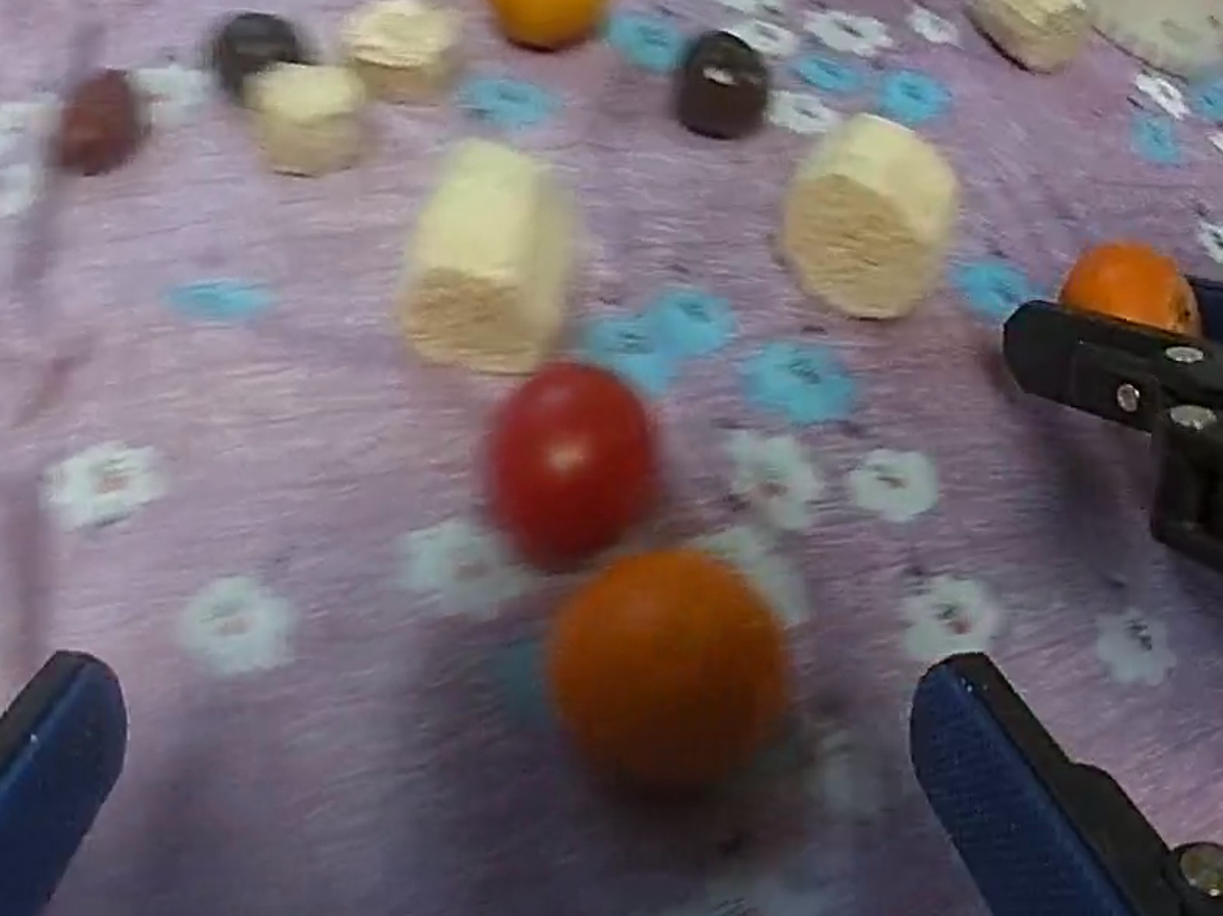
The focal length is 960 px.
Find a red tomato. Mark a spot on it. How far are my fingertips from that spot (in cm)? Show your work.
Where the fingertips would meet: pixel (511, 630), depth ≈ 13.1 cm
Red tomato: pixel (574, 461), depth ≈ 14.4 cm
Forward = object depth - fingertip depth = 14.4 - 13.1 = 1.3 cm
Right of the fingertips ≈ 0.9 cm
Down from the fingertips ≈ -2.3 cm
Total distance = sqrt(forward^2 + right^2 + down^2) = sqrt(1.3^2 + 0.9^2 + (-2.3)^2) = 2.8 cm
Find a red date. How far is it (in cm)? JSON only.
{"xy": [98, 122], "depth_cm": 19.9}
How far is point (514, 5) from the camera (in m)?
0.227
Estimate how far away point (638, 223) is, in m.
0.206
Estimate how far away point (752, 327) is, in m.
0.191
